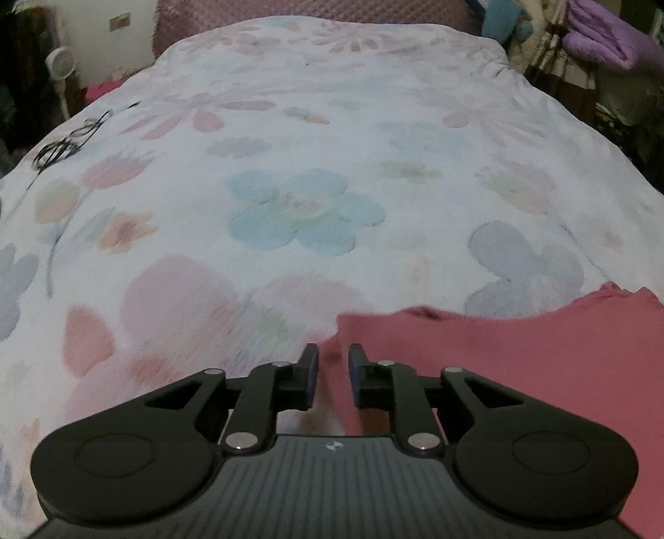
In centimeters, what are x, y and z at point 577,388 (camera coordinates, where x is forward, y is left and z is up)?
(15.3, -17.2, -8.2)

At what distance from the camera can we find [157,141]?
0.411 meters

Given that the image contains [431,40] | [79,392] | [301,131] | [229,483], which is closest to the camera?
[229,483]

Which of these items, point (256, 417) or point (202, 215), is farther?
point (202, 215)

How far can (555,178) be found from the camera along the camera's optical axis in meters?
0.405

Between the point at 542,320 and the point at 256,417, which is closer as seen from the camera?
the point at 256,417

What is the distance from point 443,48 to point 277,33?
73.3 cm

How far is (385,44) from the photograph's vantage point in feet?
3.453

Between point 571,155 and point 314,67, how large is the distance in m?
0.744

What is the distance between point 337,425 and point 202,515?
116 mm

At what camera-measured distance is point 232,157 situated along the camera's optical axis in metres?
0.366

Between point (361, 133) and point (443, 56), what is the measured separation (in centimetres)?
100.5

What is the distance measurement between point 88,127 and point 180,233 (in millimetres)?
627

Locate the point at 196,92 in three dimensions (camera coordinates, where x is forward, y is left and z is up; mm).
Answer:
(623, 334, 439)

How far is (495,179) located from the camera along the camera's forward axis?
0.371m

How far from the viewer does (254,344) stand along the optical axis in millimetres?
183

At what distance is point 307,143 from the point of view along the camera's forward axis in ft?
1.310

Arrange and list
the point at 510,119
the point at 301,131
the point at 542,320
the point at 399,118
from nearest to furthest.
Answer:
the point at 542,320, the point at 301,131, the point at 399,118, the point at 510,119

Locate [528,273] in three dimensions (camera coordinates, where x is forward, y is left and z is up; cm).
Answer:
(25.8, -19.2, -0.2)

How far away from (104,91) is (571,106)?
2.650 metres

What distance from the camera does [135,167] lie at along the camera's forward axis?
35.1 centimetres

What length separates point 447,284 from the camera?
243 mm

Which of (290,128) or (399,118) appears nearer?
(290,128)
